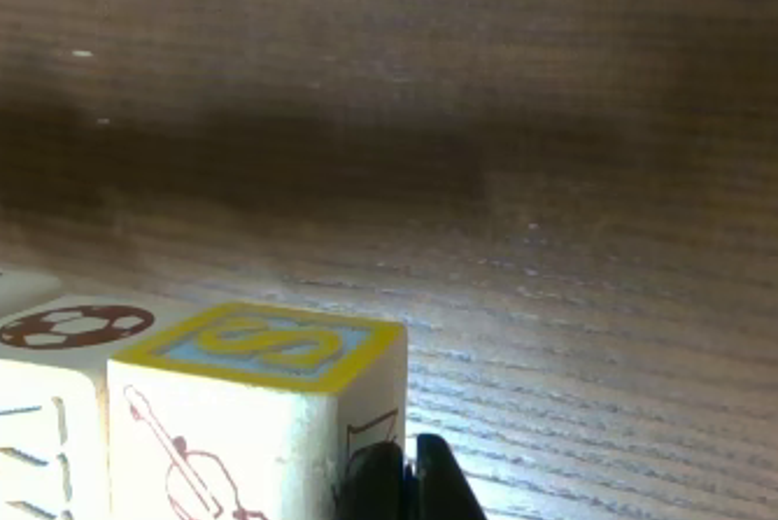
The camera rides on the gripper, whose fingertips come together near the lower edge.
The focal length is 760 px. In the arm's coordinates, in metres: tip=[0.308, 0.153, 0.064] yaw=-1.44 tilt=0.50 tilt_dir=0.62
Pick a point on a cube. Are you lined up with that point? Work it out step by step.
Cube: at (257, 392)
Spot straight below the gripper: (469, 386)
Error right in the picture ≈ -0.010 m
Error up in the picture ≈ 0.016 m
Picture right, in the arm's axes = (cos(yaw), sin(yaw)) = (cos(-1.44), sin(-1.44)) = (0.130, -0.991)
Picture up, in the arm's axes = (-sin(yaw), cos(yaw)) = (0.991, 0.130)
Move = error right × picture right + error up × picture up = -0.010 × (0.130, -0.991) + 0.016 × (0.991, 0.130) = (0.015, 0.012) m
Goal = tip + move = (0.308, 0.153) + (0.015, 0.012) = (0.323, 0.165) m
Length of the move = √(0.015² + 0.012²) = 0.019 m
Lined up (within 0.02 m)? 0.019 < 0.02, so yes
